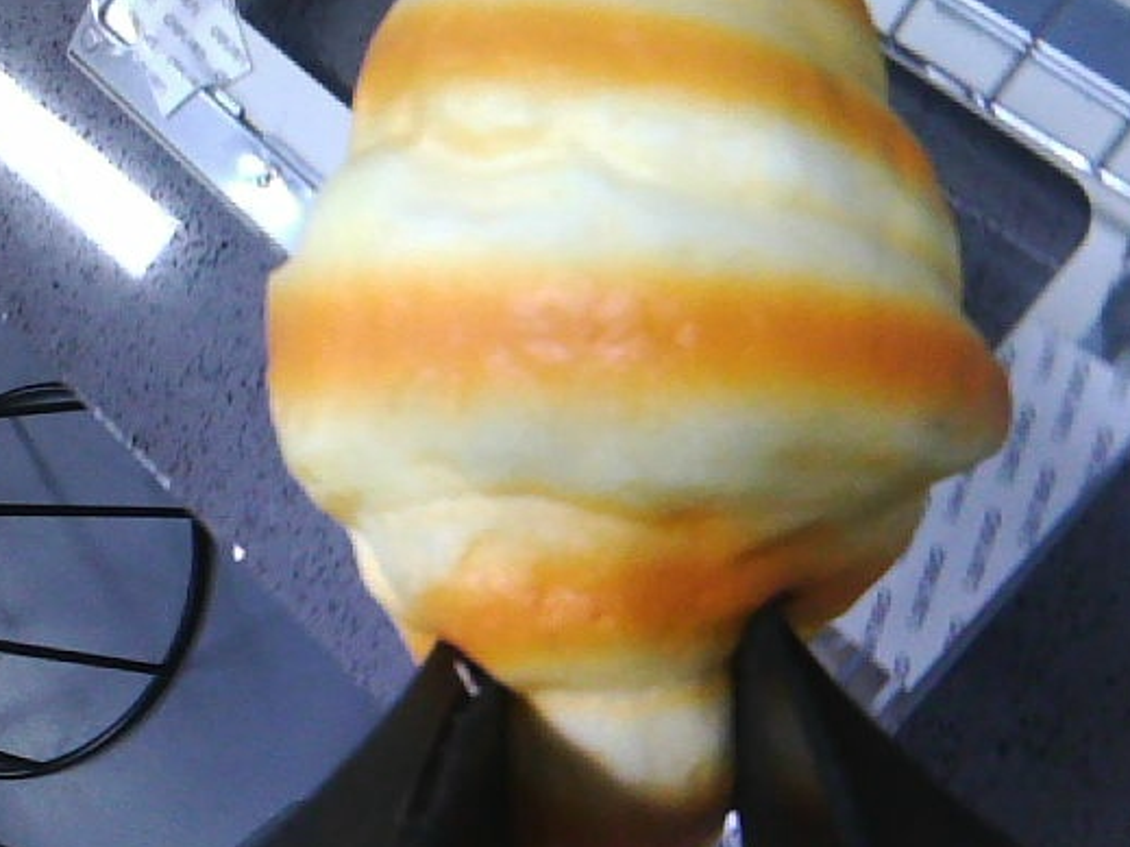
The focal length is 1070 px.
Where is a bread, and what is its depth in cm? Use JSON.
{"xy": [632, 366], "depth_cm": 9.2}
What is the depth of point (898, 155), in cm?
10.6
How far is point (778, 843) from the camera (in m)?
0.09
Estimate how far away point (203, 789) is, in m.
1.24
